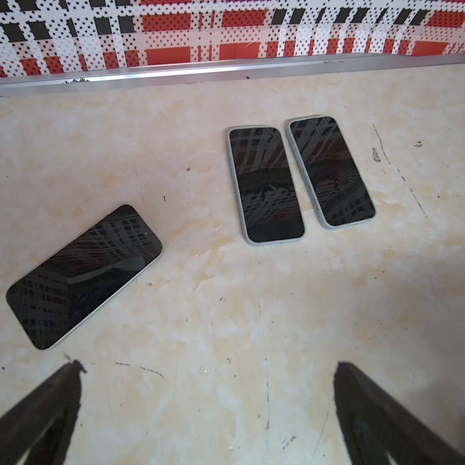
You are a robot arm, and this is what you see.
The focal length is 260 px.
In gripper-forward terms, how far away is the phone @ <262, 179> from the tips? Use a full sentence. Looking down the gripper's axis, the fingertips are behind the phone @ <262, 179> by 250 millimetres.
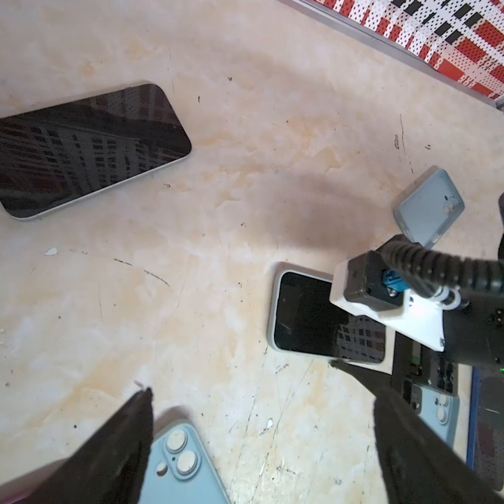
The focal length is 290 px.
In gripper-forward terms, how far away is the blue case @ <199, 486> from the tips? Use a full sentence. Looking down the gripper's axis, the fingertips are behind the blue case @ <199, 486> by 62 millimetres.
